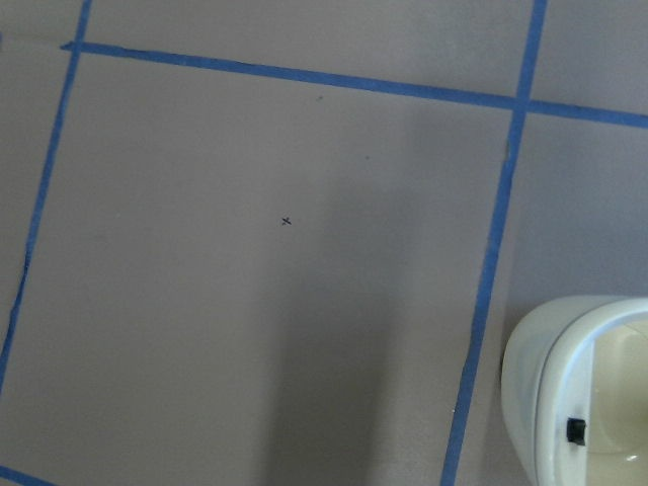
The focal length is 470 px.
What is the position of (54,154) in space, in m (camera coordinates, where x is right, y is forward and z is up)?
(-0.256, 0.441, 0.082)

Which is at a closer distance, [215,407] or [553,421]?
[553,421]

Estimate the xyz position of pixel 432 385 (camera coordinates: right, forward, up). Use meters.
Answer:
(0.084, 0.365, -0.112)

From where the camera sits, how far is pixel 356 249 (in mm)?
383

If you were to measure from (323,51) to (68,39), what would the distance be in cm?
25.1

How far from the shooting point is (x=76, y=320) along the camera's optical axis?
1.391 feet

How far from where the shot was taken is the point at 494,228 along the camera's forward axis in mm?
365

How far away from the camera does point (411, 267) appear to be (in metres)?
0.374

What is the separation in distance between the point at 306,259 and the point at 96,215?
0.201 m

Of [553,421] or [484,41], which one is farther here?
[484,41]

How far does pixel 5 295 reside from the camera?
439 mm

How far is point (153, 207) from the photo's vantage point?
16.47 inches

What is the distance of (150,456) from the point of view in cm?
40.2

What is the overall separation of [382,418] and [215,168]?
0.251 metres

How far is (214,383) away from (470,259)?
0.235m

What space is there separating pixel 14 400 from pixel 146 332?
5.78 inches

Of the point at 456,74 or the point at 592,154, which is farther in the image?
the point at 456,74

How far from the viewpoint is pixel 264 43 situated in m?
0.411

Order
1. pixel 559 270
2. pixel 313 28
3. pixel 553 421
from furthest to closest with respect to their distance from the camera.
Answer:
pixel 313 28 → pixel 559 270 → pixel 553 421

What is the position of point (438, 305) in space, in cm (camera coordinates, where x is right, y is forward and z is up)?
(8.9, 36.8, -5.0)

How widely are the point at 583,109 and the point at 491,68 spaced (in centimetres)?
7.7

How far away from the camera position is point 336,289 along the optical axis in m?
0.384

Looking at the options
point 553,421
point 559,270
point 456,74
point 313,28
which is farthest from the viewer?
point 313,28
